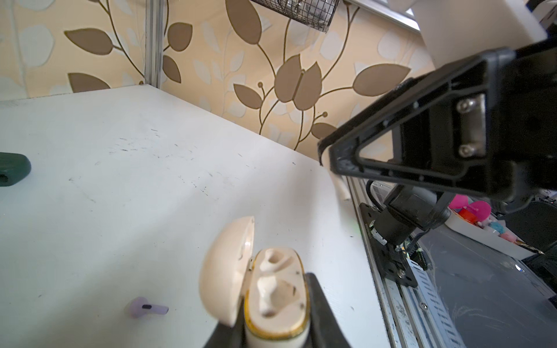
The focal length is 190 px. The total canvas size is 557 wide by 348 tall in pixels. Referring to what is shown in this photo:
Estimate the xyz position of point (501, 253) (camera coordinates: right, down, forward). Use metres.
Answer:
(0.662, 0.223, 0.574)

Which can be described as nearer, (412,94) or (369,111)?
(412,94)

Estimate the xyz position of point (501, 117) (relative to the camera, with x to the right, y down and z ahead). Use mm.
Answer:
(101, -24, 88)

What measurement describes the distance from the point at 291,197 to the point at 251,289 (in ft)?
1.162

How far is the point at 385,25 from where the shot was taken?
514 mm

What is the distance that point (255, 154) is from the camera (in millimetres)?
518

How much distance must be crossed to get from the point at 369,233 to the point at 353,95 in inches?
15.52

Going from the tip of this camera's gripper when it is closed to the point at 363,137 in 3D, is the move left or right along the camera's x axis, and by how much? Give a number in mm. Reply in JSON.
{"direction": "right", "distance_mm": 47}

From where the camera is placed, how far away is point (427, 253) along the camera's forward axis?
432 millimetres

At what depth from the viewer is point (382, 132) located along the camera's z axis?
0.103 meters

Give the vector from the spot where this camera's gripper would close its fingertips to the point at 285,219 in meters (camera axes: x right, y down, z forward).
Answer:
(0.015, 0.030, 0.270)

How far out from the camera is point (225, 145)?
50.1cm

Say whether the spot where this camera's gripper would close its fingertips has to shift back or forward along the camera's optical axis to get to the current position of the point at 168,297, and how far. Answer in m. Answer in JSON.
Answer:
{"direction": "forward", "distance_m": 0.110}

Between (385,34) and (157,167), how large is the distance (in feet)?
2.087

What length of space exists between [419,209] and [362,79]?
0.407 metres

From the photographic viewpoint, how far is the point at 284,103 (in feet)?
2.128

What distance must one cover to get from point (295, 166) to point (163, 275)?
0.392m

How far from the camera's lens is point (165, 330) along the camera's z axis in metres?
0.183

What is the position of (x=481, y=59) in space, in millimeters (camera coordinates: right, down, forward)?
(89, -47, 85)

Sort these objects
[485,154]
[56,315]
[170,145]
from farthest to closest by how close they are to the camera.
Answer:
[170,145], [56,315], [485,154]

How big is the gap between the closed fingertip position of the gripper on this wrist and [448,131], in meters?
0.115

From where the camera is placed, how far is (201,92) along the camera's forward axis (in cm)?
68.0

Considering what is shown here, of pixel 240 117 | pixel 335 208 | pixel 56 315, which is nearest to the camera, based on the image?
pixel 56 315

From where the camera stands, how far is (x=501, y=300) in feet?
1.319

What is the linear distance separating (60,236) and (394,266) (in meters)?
0.479

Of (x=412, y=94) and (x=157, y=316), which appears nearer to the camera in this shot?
(x=412, y=94)

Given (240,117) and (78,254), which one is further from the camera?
(240,117)
